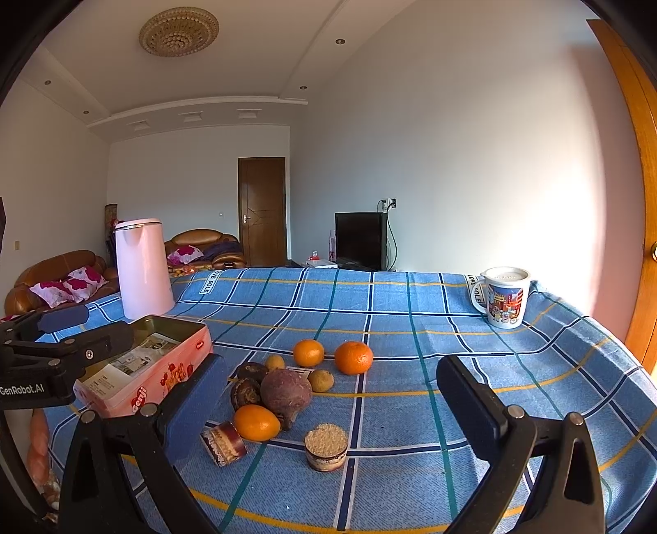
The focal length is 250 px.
Query: Who's farther from the camera here, the spot at (214, 345) or the spot at (486, 221)?
Options: the spot at (486, 221) | the spot at (214, 345)
Result: the spot at (486, 221)
Query: Find which of the spot at (449, 155) and the dark beet at (286, 392) lies farther from the camera.
Options: the spot at (449, 155) | the dark beet at (286, 392)
Result: the spot at (449, 155)
Query: Need depth of the bench at (534, 369) from the camera.
Options: 0.249 m | 0.455 m
Result: 0.249 m
Query: Say which is nearer to the lens: the spot at (509, 333) or the spot at (416, 424).
Options: the spot at (509, 333) | the spot at (416, 424)
Result: the spot at (416, 424)
